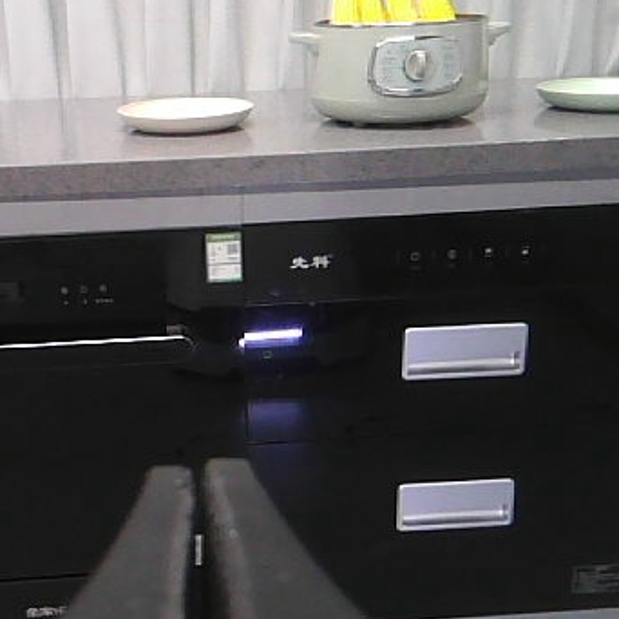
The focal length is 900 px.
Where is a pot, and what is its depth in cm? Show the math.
Pixel: (382, 73)
Opposite edges: (313, 74), (487, 67)
Span in pixels = sqrt((487 - 313)^2 + (74 - 67)^2) = 174 px
Actual span ≈ 23.0 cm
Depth = focal length * actual span / span in pixels = 900 * 23.0 / 174 = 119.0 cm
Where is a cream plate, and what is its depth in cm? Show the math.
Pixel: (192, 120)
Opposite edges: (124, 117), (248, 113)
Span in pixels = sqrt((248 - 124)^2 + (117 - 113)^2) = 124 px
Actual span ≈ 17.4 cm
Depth = focal length * actual span / span in pixels = 900 * 17.4 / 124 = 126.3 cm
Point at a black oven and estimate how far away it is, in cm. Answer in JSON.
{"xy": [442, 390], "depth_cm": 122.9}
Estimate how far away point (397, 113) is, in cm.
119.0
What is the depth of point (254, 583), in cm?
8.6
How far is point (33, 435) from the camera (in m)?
1.208
